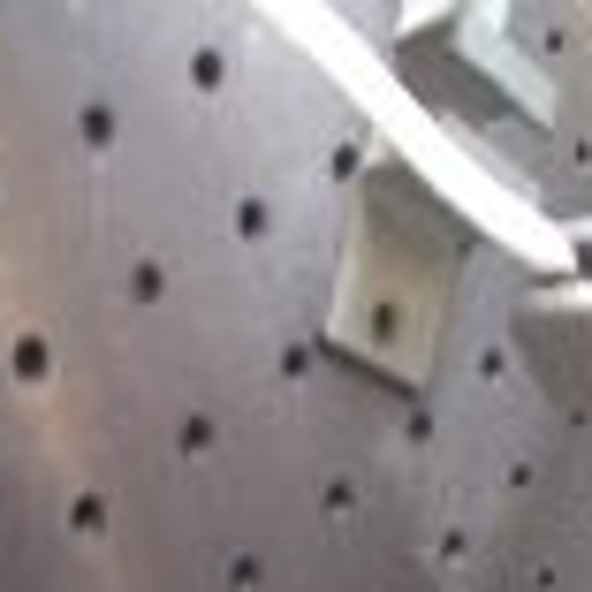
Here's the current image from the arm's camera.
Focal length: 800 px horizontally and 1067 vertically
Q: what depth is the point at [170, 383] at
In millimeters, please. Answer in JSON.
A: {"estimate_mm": 150}
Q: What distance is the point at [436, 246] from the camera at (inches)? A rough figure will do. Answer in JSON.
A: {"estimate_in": 7}
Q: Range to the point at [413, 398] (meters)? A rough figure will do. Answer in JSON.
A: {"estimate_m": 0.18}
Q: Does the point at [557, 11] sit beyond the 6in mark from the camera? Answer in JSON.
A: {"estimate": true}
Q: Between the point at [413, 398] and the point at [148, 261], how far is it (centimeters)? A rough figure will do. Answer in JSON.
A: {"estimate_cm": 7}
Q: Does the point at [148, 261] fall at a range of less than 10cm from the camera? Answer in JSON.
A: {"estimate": false}
